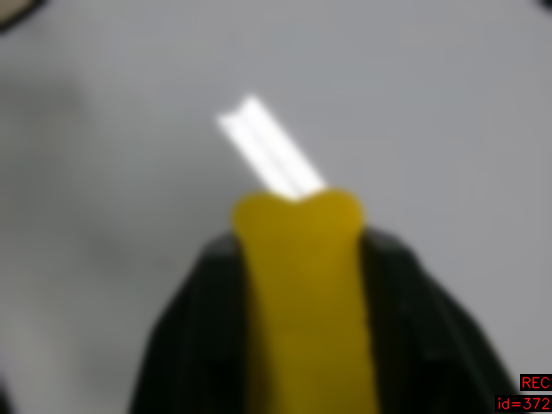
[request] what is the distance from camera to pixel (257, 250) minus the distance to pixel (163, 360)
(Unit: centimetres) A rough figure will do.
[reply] 3
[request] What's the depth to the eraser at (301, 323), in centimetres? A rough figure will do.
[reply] 8
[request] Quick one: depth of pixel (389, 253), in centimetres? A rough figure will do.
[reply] 8
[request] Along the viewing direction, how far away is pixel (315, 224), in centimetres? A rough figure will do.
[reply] 9
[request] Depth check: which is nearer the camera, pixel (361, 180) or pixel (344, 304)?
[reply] pixel (344, 304)
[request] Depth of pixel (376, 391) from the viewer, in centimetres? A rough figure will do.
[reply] 8
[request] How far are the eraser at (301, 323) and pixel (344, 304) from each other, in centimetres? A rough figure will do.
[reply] 1
